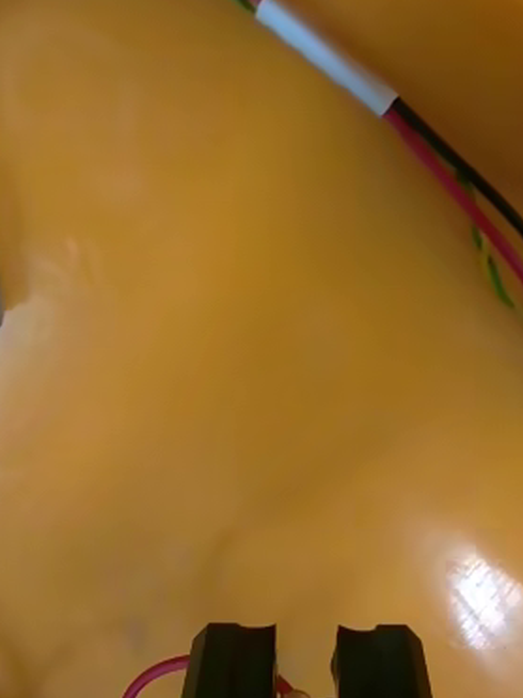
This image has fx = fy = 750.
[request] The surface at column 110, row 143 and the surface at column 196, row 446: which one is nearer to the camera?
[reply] the surface at column 110, row 143
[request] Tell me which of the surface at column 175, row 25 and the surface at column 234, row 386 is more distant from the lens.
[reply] the surface at column 234, row 386
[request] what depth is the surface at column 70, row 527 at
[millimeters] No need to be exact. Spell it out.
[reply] one hundred forty-three millimetres
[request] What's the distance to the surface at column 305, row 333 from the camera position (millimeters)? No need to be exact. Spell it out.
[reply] one hundred twenty-eight millimetres
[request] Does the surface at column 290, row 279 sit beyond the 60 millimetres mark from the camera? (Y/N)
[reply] Y
